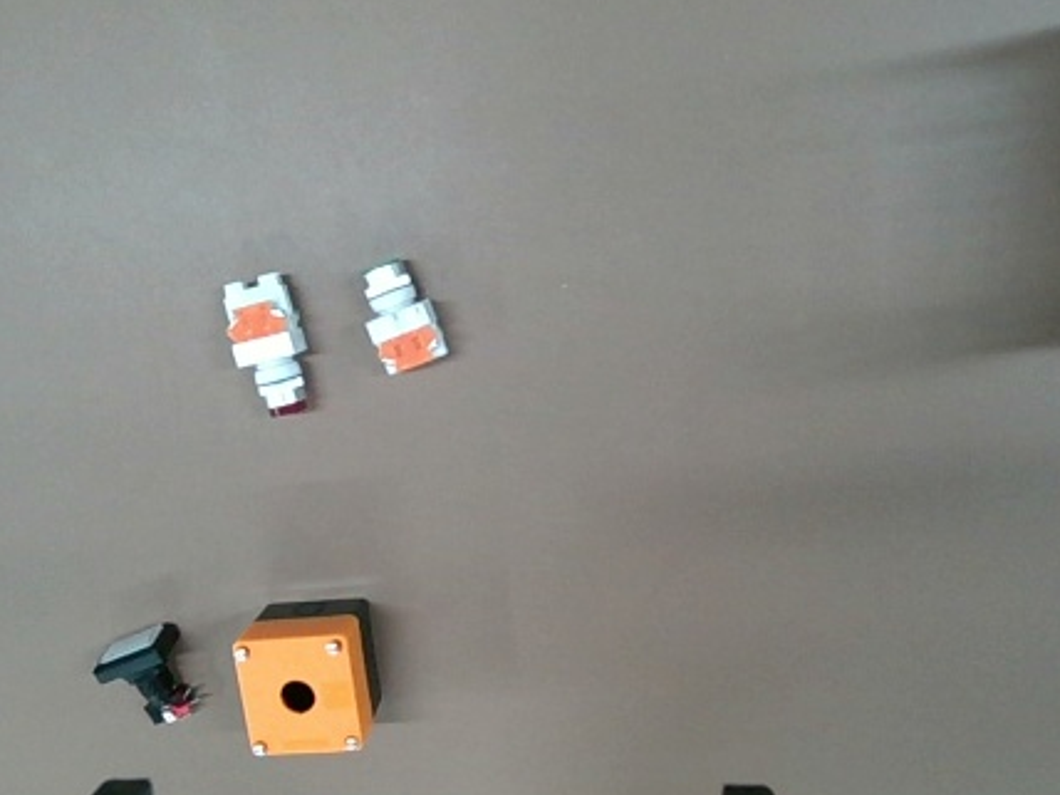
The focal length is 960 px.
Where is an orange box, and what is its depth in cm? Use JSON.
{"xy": [305, 657], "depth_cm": 58.0}
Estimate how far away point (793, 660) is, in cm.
62.0
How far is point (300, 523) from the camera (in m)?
0.625
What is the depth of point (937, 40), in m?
0.528
